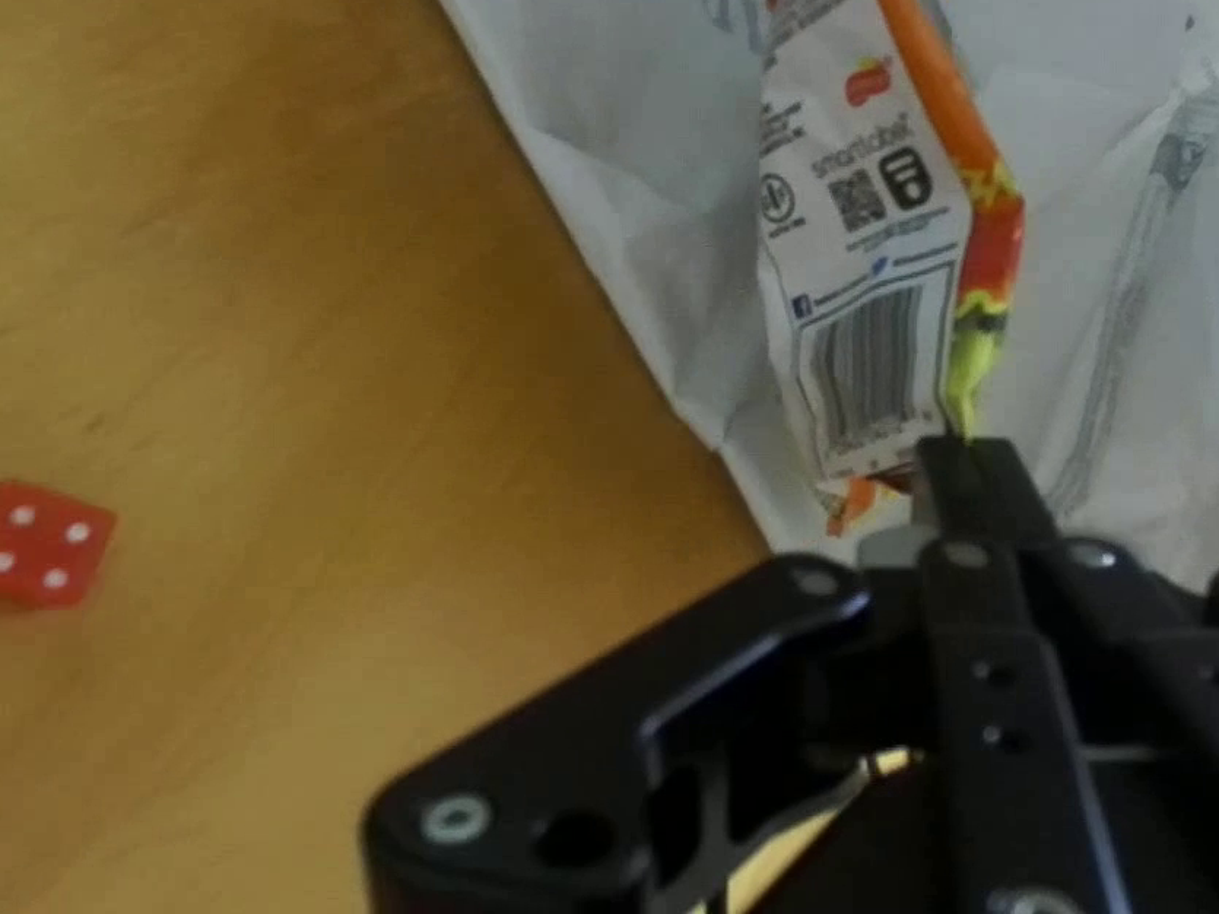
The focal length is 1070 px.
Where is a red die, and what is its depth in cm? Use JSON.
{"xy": [28, 543], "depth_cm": 15.3}
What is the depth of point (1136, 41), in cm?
38.6
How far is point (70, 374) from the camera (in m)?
0.17
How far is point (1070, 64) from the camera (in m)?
0.38
